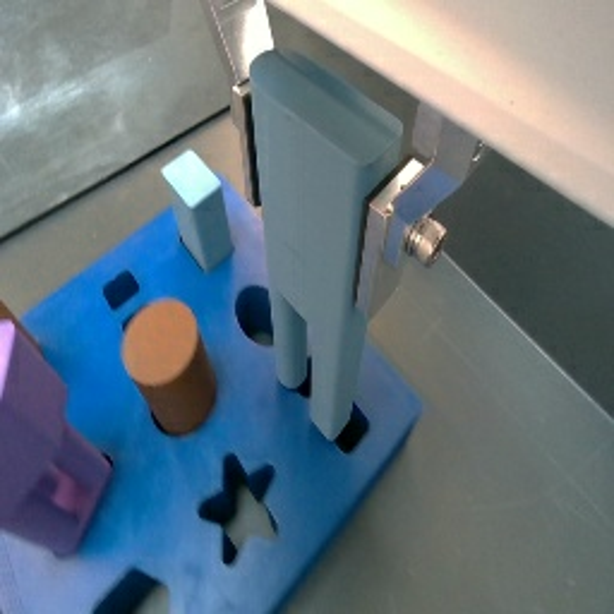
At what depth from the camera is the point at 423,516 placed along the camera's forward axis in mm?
252

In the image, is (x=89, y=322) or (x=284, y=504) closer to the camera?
(x=284, y=504)

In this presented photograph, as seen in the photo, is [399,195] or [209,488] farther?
[209,488]

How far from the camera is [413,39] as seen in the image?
0.241ft

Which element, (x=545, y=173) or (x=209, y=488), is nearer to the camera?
(x=545, y=173)

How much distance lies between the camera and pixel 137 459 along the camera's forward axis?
0.734 feet

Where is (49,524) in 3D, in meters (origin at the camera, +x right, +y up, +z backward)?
(-0.122, -0.079, -0.180)

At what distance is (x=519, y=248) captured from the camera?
0.296 m

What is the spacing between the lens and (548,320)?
11.62 inches

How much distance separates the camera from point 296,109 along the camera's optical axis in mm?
112

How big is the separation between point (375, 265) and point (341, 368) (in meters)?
0.058

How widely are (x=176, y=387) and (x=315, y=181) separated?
122 mm

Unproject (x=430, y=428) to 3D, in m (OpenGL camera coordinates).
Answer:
(0.098, -0.068, -0.279)

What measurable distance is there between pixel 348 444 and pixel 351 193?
0.597 feet

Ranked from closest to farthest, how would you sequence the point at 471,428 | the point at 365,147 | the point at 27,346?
the point at 365,147
the point at 27,346
the point at 471,428

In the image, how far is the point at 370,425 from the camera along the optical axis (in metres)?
0.229

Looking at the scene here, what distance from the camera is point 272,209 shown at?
14.5 centimetres

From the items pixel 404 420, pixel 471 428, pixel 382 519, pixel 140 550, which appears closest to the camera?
pixel 140 550

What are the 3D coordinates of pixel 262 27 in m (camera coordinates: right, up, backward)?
(-0.013, 0.073, -0.130)

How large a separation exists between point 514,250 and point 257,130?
25.5cm

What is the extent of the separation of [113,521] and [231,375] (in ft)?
0.297

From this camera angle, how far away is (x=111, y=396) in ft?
0.794

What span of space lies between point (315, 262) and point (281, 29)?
0.355 m
